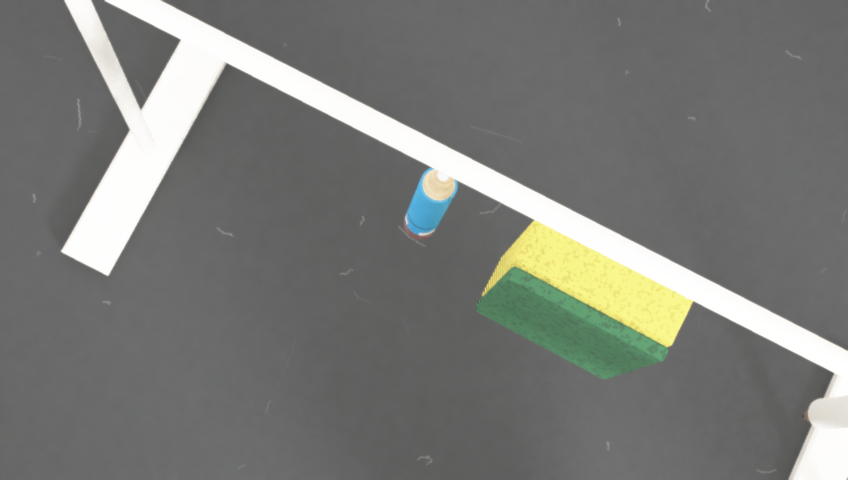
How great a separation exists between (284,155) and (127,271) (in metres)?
0.120

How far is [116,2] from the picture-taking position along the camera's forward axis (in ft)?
1.690

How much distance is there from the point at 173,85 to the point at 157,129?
2.9cm

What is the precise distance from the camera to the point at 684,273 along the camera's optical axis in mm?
515

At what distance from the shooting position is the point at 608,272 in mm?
533

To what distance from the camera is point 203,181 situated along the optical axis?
2.707 ft

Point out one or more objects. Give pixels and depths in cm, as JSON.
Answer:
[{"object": "sponge", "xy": [582, 304], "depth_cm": 53.0}]

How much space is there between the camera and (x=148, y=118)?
816 millimetres

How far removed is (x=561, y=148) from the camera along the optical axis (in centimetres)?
84.9

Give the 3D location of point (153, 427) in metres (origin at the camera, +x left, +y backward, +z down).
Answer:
(0.162, -0.797, 0.112)

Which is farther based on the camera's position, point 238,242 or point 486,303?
point 238,242

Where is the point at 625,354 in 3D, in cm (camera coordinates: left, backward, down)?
(-8.4, -55.4, 4.8)

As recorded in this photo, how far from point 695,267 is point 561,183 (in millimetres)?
100

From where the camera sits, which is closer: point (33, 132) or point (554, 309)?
point (554, 309)

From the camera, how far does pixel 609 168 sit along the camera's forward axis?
850 mm

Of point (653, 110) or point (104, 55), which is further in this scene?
point (653, 110)

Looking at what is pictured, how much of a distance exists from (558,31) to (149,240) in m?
0.292

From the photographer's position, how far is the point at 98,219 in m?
0.803
